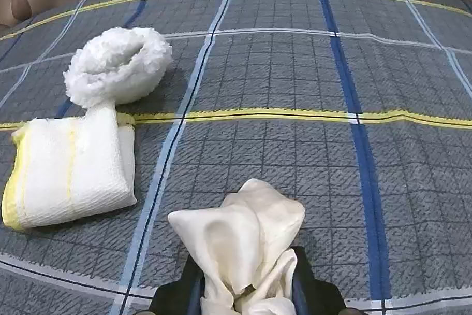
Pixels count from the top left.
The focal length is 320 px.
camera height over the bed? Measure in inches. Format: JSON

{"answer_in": 4.8}

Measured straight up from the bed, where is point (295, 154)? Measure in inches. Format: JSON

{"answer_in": 0.0}

